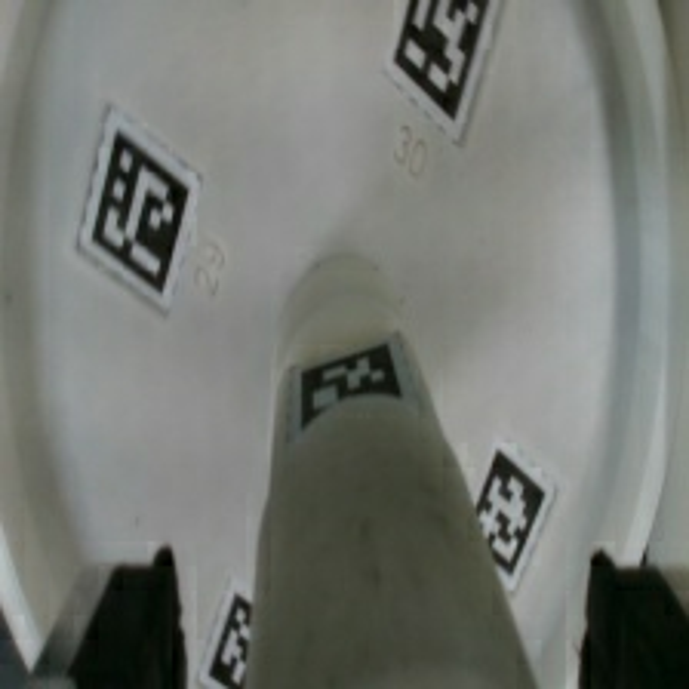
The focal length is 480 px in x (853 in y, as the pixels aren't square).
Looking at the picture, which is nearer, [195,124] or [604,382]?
[195,124]

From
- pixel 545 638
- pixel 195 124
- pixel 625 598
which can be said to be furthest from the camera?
pixel 545 638

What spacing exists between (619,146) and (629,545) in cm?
7.3

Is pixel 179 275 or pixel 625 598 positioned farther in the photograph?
pixel 179 275

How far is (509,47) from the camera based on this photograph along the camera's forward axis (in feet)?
0.456

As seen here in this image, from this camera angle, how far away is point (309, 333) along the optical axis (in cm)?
12.5

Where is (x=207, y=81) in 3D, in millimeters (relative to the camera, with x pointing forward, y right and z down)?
(132, -38, -39)

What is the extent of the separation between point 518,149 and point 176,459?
0.380ft

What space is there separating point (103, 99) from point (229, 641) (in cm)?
10.2

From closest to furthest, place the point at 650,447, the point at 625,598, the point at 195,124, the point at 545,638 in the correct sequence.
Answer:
the point at 625,598 < the point at 195,124 < the point at 650,447 < the point at 545,638

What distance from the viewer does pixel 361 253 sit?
0.145 meters

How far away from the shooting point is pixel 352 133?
13.9cm

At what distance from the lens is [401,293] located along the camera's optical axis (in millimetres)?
148

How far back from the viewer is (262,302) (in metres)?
0.144

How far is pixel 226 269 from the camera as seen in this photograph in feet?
0.464

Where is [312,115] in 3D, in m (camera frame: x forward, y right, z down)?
(0.137, -0.010, -0.035)

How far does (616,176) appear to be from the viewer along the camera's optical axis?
0.485 ft

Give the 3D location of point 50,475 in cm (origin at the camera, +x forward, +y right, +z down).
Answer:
(14.6, -8.9, 2.3)

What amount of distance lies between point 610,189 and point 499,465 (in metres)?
0.059

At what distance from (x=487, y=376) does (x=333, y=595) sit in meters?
0.108

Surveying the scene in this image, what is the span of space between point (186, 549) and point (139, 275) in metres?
0.051

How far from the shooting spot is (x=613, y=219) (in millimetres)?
150

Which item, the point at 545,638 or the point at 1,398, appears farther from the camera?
the point at 545,638
